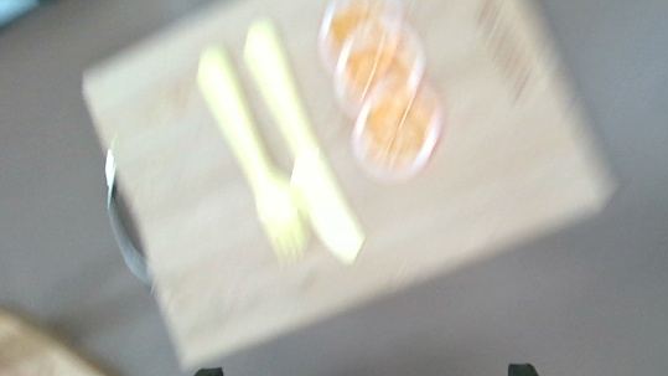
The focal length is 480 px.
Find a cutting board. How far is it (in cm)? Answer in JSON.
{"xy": [516, 171], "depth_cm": 31.7}
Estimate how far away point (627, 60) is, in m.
0.316
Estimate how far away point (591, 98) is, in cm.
32.1
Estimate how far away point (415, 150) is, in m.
0.325
